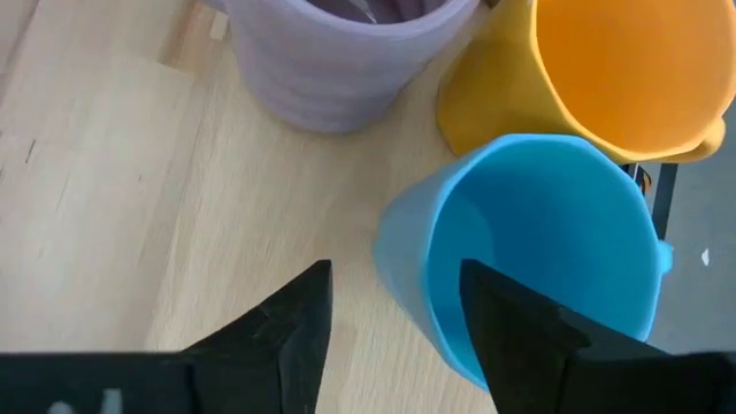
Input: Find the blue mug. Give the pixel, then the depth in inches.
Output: (541, 253), 6.5 inches
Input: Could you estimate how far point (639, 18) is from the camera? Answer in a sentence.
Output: It's roughly 6.5 inches from the lens.
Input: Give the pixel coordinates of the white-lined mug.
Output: This photo doesn't show any white-lined mug.
